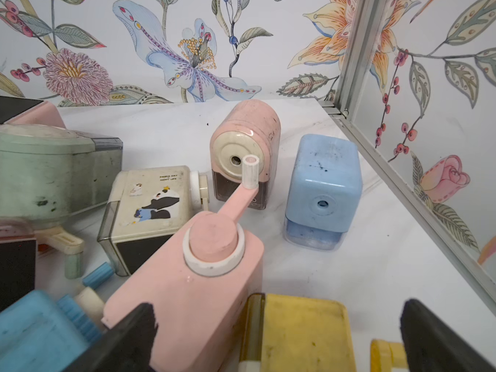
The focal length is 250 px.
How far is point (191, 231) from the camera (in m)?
0.135
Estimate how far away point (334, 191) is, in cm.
17.2
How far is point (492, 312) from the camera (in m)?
0.192
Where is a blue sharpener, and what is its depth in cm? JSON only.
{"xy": [327, 180], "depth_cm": 17.2}
